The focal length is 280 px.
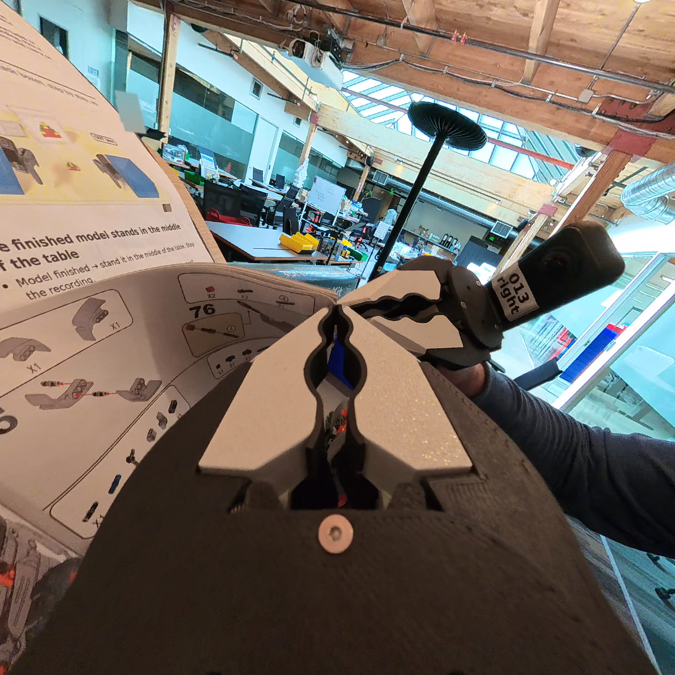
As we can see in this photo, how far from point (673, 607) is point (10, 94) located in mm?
3444

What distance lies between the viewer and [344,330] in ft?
0.395

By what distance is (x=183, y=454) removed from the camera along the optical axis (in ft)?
0.218

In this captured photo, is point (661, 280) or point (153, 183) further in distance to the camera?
point (661, 280)

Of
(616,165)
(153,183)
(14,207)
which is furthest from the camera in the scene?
(616,165)

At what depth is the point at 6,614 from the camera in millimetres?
73

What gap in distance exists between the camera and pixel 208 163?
14.925 ft

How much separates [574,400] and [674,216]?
95.06 inches

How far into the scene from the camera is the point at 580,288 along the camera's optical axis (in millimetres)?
180

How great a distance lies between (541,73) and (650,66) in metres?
0.900

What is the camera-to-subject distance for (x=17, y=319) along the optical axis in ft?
0.336

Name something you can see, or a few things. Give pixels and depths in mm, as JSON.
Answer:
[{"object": "printed sheet", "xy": [73, 182], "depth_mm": 143}, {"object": "open building-instruction booklet", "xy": [127, 347], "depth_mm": 127}]

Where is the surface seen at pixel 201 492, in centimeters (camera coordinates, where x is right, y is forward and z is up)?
(-2.8, 5.9, -3.2)

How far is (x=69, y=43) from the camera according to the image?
4.871 metres

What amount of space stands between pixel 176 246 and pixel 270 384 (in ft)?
0.539

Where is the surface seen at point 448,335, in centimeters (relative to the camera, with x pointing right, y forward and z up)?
(7.7, 19.7, 0.2)

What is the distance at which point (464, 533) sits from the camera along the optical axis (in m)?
0.049

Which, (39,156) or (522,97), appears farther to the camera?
(522,97)
